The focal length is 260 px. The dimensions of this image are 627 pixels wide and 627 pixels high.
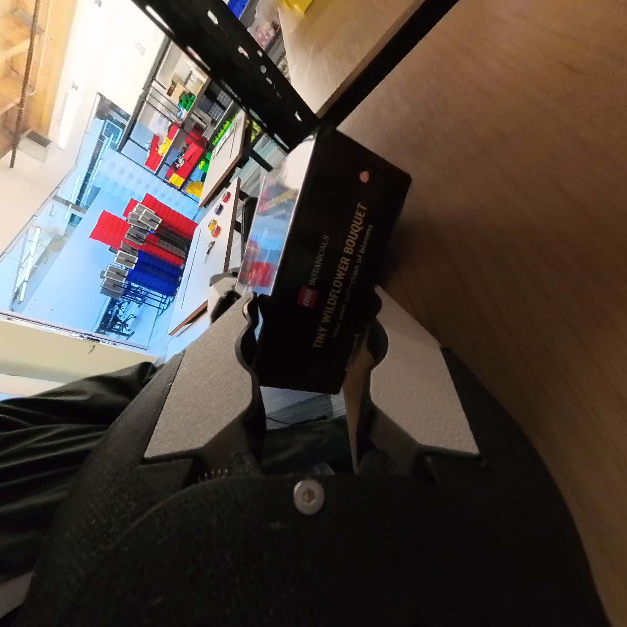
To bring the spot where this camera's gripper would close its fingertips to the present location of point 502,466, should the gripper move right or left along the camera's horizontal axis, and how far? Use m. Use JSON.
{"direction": "right", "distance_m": 0.044}

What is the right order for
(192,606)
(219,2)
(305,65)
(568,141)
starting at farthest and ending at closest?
(305,65) → (219,2) → (568,141) → (192,606)

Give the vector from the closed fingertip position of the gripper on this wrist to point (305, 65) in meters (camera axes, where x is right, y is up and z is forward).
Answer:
(-0.012, 0.416, 0.302)

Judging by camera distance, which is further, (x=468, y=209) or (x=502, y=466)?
(x=468, y=209)

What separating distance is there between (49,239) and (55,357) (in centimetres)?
254.1

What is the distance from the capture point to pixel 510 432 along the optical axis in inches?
2.57

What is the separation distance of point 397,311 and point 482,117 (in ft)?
0.48

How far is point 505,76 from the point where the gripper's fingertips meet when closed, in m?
0.18

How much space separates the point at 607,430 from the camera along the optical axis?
0.278 feet

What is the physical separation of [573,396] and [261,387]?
2205 millimetres

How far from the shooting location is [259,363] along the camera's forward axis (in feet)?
0.43

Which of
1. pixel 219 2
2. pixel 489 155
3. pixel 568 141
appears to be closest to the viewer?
pixel 568 141

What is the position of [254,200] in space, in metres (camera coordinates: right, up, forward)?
(-0.068, 0.129, 0.301)

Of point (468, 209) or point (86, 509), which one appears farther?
point (468, 209)

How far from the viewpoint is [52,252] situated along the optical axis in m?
4.84

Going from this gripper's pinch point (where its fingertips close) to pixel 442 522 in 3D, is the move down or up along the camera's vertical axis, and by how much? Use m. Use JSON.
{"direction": "down", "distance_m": 0.050}

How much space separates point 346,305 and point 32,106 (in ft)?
25.37

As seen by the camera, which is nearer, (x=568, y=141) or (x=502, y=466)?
(x=502, y=466)

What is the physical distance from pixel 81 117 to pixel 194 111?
83.80 inches

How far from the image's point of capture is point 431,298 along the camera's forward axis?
0.469 ft

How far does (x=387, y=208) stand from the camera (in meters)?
0.13

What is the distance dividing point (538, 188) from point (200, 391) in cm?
16.8

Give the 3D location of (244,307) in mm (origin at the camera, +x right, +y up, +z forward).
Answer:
(-30, 3, 116)

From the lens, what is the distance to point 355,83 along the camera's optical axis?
0.32 metres

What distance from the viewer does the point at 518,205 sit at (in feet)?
0.42

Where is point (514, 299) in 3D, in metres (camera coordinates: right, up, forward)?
(0.088, 0.006, 0.116)

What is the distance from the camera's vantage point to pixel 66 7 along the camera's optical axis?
155.46 inches
